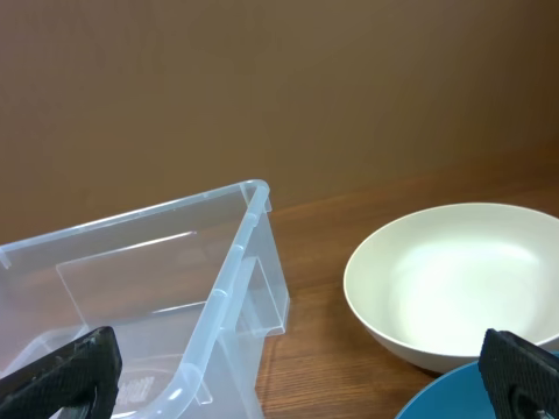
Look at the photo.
To aim straight at the blue plate seen at [454, 397], how far up or down in the gripper's own frame should the gripper travel? I need it in metres. Leave out the unit. Use signs: + is down. -> 0.129
Compute the distance from the fingertips to the container seen at [164, 272]. I need it in metres. Leave out the unit. -> 0.384
Does the blue plate seen at [454, 397] appear on the right-hand side relative to the gripper? (yes/no) -> Yes.
What distance separates the blue plate seen at [454, 397] from the camera? I need it in metres. Leave out the unit. -> 0.228
